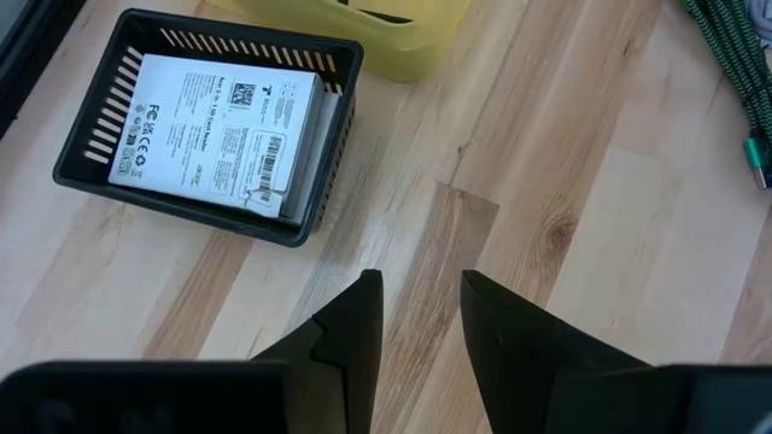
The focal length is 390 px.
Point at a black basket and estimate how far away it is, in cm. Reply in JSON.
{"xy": [151, 31], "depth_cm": 23.7}
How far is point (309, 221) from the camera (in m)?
0.192
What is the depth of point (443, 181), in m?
0.240
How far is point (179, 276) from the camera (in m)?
0.250
